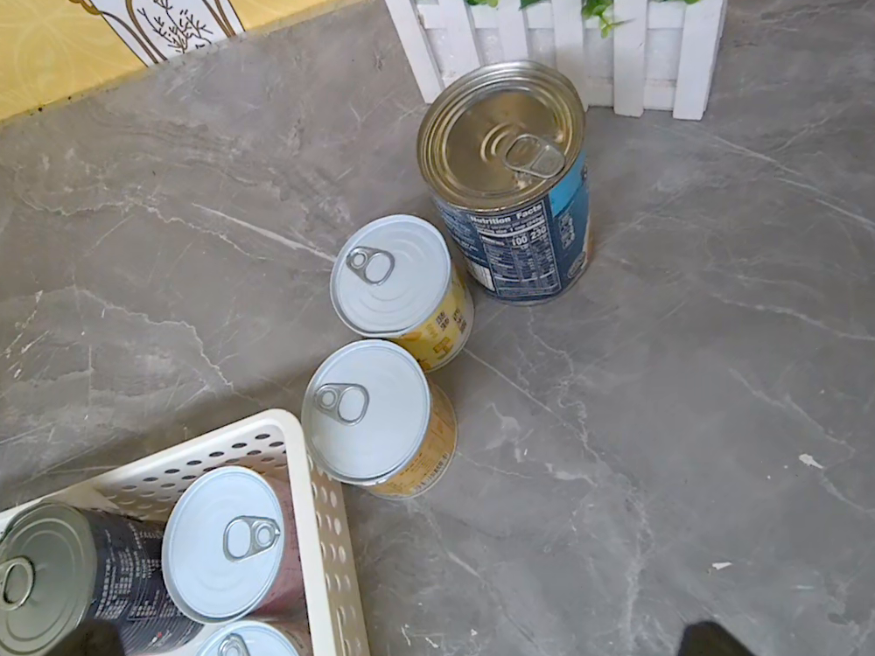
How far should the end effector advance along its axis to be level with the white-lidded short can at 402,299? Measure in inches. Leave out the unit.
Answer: 9.8
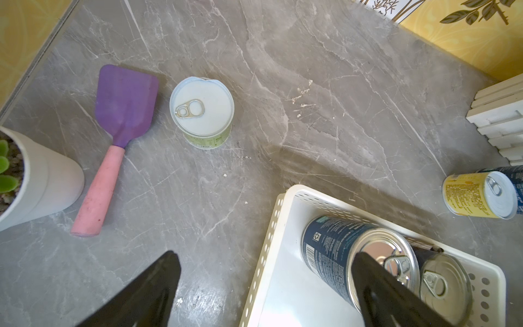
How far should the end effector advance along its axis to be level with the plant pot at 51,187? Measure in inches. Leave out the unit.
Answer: 3.4
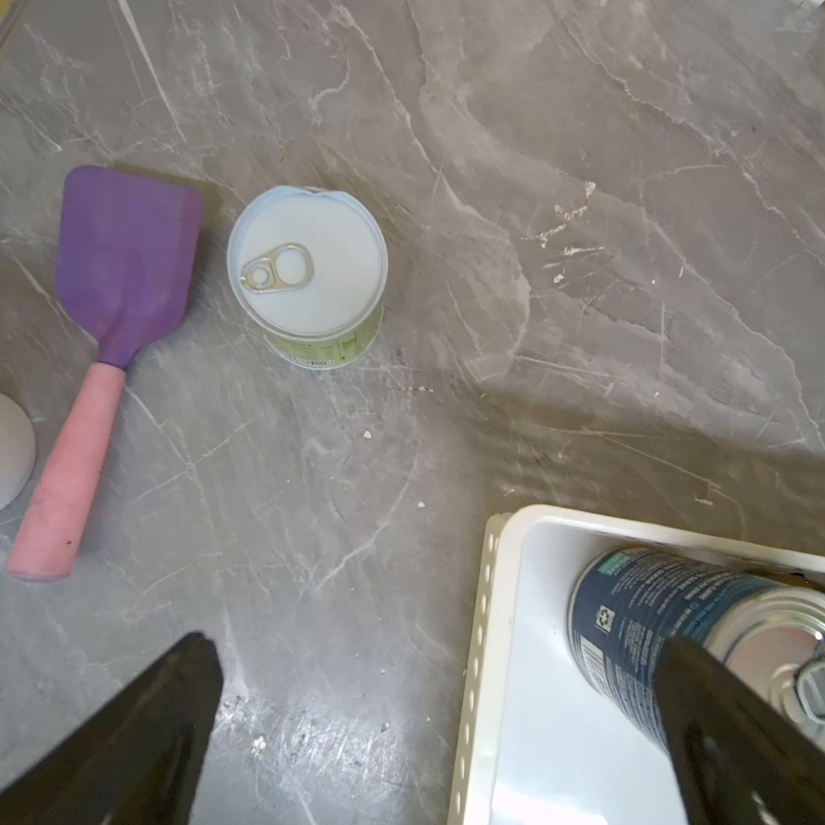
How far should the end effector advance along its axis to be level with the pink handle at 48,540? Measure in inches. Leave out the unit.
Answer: 4.1
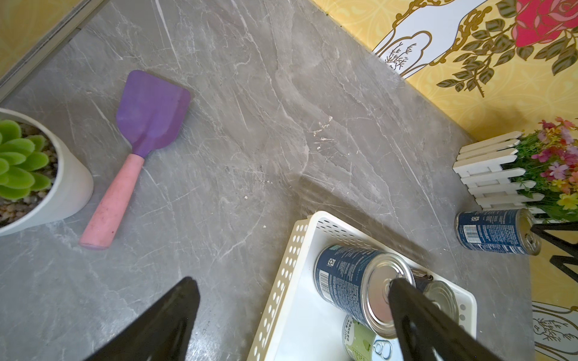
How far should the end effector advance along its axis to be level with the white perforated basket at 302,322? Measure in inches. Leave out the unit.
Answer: 4.4
